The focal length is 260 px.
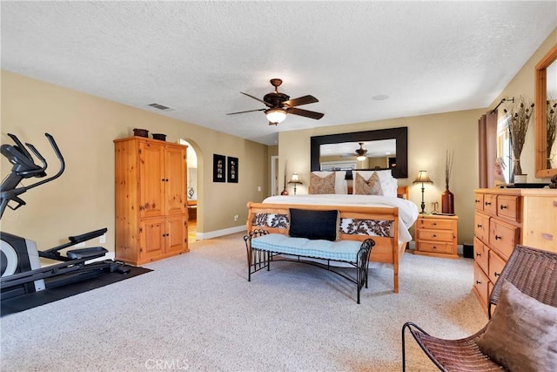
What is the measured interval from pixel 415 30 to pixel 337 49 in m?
0.69

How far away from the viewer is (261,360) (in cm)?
172

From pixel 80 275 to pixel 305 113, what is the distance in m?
3.50

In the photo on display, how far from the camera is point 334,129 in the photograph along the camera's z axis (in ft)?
19.2

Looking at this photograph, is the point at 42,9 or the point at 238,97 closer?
the point at 42,9

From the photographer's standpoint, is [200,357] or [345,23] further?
[345,23]

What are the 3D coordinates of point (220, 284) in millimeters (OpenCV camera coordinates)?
(-685, 1164, 3086)

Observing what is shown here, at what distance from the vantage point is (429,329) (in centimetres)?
209

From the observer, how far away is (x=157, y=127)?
190 inches

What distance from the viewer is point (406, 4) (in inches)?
77.0

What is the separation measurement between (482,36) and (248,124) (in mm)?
4047

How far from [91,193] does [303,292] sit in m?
3.37

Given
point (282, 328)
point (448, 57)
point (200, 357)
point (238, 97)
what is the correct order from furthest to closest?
1. point (238, 97)
2. point (448, 57)
3. point (282, 328)
4. point (200, 357)

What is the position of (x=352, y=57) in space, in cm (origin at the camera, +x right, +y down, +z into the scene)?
(78, -136, 275)

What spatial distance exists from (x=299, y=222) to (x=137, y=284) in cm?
207

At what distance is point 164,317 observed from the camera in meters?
2.29

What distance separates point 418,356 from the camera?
5.73 ft

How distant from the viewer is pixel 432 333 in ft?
6.70

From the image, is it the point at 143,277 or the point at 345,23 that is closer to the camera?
the point at 345,23

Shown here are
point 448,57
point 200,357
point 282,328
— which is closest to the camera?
point 200,357

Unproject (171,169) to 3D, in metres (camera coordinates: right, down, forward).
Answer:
(-1.85, -0.28, 4.48)

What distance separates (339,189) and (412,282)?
2.35 meters

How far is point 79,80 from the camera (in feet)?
11.0
